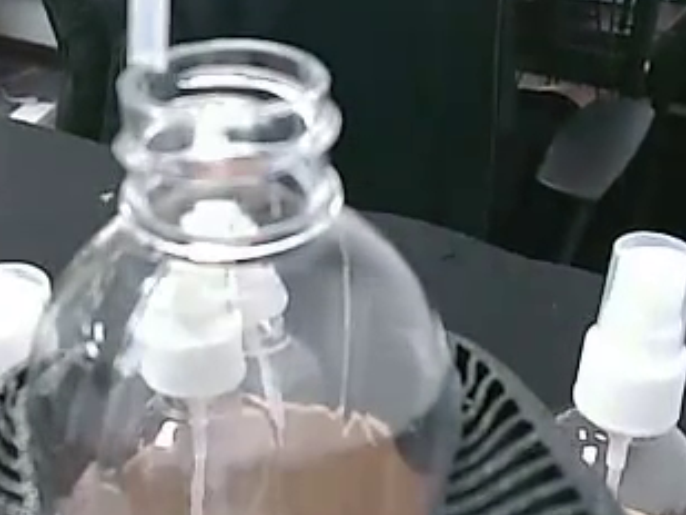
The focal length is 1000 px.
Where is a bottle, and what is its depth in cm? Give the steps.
Location: (247, 394)
Edge pixels: (32, 380), (458, 380)
Span in pixels = 458 - 32 = 426 px
Actual span ≈ 4.4 cm
Distance = focal length * actual span / span in pixels = 1000 * 4.4 / 426 = 10.3 cm
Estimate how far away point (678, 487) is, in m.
0.259
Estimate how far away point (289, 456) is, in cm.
9.9
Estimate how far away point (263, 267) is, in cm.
9.8
